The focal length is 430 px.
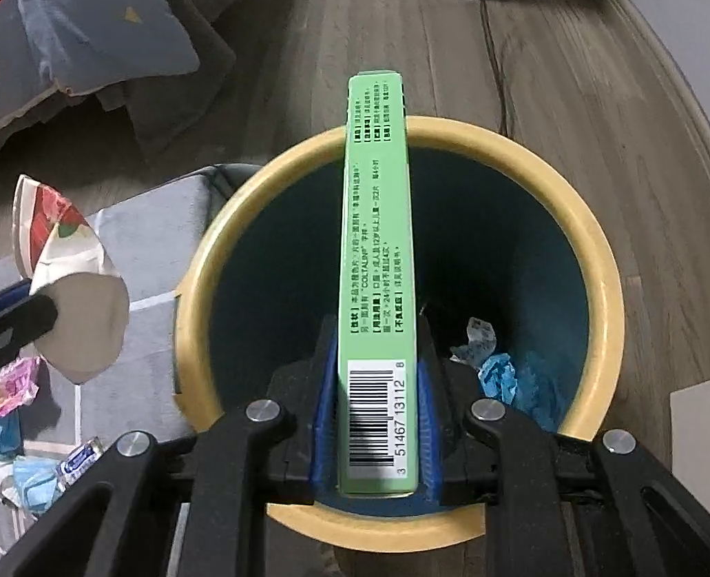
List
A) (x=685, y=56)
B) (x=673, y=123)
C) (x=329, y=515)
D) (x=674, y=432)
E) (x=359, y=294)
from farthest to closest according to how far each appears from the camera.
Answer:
(x=673, y=123) → (x=685, y=56) → (x=674, y=432) → (x=329, y=515) → (x=359, y=294)

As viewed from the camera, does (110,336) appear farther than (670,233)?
No

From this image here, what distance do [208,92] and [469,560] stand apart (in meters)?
0.816

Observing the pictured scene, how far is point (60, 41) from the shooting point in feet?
1.437

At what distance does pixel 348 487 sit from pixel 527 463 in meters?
0.043

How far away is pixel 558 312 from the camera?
0.265 meters

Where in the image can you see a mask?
(16, 433)

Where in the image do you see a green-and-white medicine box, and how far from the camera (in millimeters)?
(376, 247), 109 millimeters

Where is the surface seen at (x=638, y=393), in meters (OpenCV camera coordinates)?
(0.314, 0.130, 0.390)

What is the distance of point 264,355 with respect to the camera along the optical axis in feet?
1.042

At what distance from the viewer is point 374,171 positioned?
11.6 cm

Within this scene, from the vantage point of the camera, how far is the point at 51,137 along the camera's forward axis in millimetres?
859

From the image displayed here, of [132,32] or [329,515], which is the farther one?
[132,32]

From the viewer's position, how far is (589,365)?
19.0 cm

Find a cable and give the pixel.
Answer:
(492,55)

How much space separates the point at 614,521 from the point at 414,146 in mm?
253

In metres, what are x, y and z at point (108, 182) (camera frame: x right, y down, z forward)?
(-0.493, -0.193, 0.720)

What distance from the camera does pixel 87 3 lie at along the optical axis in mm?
404

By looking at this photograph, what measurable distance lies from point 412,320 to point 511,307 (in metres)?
0.301

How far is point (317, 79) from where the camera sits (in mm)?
672
